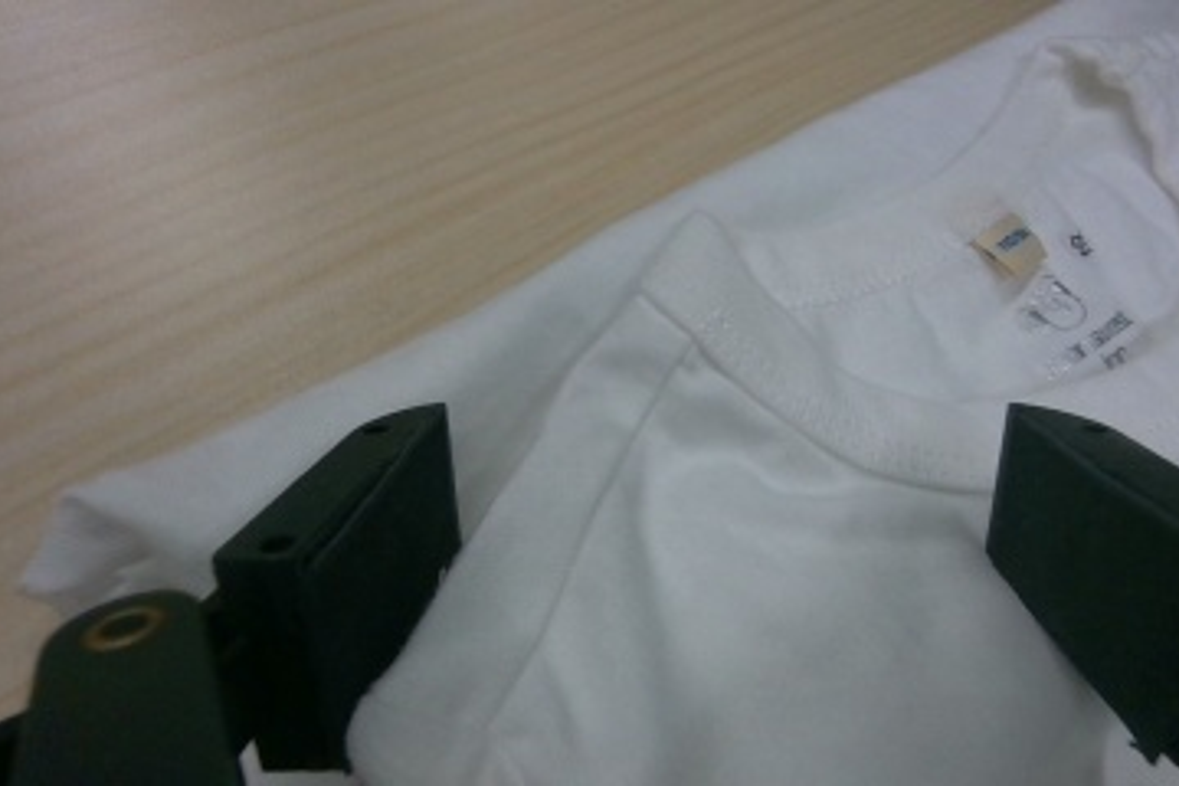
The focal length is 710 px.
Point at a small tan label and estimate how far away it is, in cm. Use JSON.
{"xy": [1007, 243], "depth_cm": 14.9}
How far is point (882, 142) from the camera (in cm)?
16.3
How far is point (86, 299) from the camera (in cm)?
12.1
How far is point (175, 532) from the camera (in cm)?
8.5
